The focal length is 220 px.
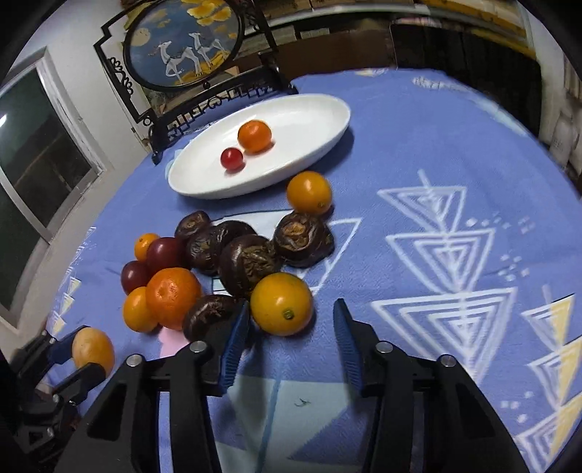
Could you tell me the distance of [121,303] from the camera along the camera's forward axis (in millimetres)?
193

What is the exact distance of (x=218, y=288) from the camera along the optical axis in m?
0.169

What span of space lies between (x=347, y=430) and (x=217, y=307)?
100 millimetres

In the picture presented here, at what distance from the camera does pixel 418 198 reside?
0.166m

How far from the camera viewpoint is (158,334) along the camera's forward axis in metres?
0.156

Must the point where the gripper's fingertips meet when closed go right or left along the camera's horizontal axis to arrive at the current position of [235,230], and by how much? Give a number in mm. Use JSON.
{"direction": "left", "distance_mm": 40}

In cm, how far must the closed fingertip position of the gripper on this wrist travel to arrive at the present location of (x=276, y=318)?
2.1

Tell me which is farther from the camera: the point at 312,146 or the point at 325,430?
the point at 312,146

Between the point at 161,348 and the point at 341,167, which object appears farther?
the point at 341,167

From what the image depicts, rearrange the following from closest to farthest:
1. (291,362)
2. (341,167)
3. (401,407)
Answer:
(401,407) < (291,362) < (341,167)

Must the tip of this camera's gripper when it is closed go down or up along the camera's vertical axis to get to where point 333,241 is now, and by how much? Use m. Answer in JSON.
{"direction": "up", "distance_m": 0.041}

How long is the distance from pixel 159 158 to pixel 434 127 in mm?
570

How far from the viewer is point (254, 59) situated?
0.913 m

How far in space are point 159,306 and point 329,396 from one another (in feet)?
0.407

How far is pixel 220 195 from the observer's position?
204mm

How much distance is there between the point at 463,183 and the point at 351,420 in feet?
0.697

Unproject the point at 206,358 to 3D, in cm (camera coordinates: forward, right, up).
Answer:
(7.2, -3.2, -4.1)

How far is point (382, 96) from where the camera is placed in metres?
0.317

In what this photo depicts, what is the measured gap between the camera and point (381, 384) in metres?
0.062

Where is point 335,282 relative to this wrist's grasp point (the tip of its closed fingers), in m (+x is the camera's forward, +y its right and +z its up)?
(0.016, 0.027, 0.014)

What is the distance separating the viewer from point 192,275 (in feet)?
0.493

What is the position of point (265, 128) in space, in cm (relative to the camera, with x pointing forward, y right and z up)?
(25.3, -3.4, 15.0)

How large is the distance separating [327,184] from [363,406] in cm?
15.5

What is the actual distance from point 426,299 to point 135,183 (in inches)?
22.92

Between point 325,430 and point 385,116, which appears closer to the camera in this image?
point 325,430

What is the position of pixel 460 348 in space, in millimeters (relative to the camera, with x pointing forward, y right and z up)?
(91, 96, -57)

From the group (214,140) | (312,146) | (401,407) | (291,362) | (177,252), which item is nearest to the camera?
(401,407)
